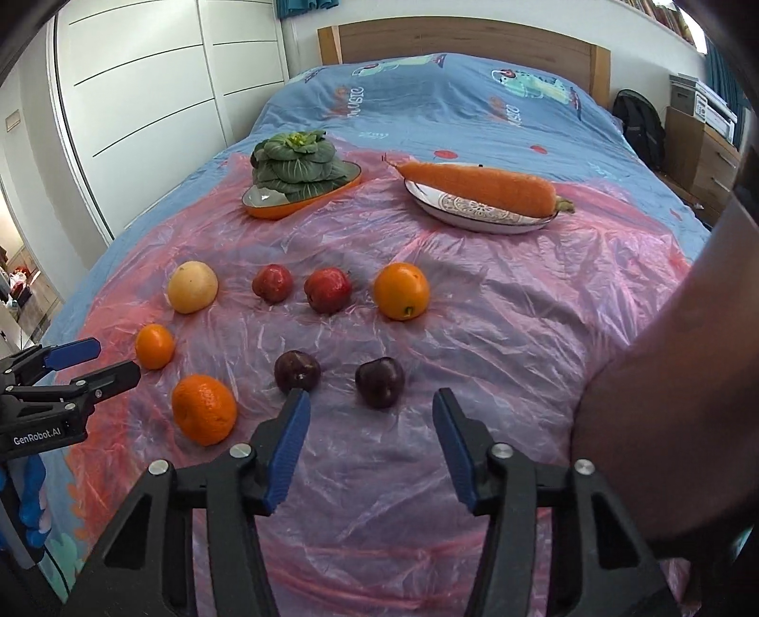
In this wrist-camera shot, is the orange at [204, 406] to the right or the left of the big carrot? left
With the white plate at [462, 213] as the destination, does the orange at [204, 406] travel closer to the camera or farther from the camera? farther
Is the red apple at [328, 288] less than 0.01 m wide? no
